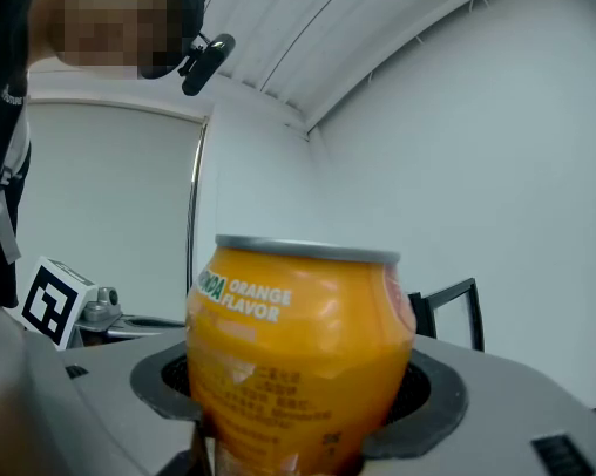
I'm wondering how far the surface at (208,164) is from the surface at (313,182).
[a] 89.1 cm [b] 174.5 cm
[a]

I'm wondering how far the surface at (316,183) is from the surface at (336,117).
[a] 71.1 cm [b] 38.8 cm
[a]

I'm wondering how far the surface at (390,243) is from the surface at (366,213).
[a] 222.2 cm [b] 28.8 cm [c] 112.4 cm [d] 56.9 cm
[b]

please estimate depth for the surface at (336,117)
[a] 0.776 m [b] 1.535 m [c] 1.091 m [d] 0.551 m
[b]

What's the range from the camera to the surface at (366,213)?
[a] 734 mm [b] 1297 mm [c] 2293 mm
[b]

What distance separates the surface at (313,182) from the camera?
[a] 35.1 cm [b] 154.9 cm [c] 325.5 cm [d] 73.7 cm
[b]

